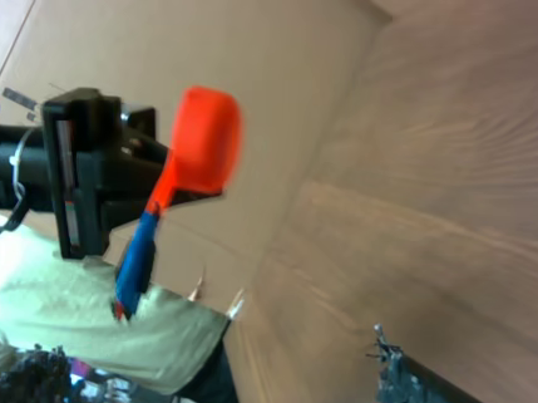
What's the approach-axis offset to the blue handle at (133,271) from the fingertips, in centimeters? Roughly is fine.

7 cm

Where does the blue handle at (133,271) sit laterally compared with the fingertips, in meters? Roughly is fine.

Left by 0.04 m

